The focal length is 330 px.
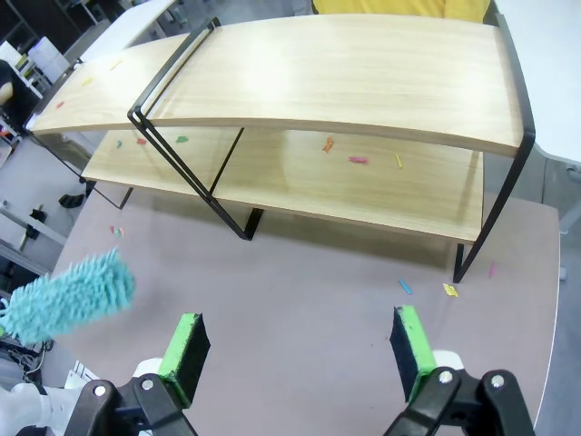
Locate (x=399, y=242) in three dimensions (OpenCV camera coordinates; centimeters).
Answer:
(19.2, 3.1, 55.9)

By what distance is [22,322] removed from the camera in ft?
1.39

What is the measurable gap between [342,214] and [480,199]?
190 mm

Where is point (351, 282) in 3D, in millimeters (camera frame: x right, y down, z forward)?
(104, 100, 551)

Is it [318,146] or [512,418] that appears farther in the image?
[318,146]

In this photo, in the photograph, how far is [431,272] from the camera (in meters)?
0.52

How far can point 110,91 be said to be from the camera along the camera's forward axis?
441mm

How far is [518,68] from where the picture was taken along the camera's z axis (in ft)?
0.77

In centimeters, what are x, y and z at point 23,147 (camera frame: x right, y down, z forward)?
(-335.2, -96.0, 304.7)

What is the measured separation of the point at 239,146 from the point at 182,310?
0.34 metres

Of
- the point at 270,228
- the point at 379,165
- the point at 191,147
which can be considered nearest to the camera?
the point at 379,165

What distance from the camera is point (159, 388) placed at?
0.271ft

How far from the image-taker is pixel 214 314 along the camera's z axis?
23.37 inches

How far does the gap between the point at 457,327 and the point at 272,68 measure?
46.2 cm

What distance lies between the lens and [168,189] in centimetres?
55.0

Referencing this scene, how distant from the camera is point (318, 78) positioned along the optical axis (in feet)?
1.01

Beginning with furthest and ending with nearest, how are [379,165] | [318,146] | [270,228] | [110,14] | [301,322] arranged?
[110,14] > [270,228] > [301,322] > [318,146] > [379,165]

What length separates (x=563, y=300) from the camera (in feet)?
3.08

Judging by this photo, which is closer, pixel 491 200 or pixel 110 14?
pixel 491 200

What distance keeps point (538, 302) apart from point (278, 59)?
54.6 centimetres

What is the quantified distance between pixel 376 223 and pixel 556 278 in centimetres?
37.0

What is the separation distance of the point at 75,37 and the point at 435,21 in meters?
4.86
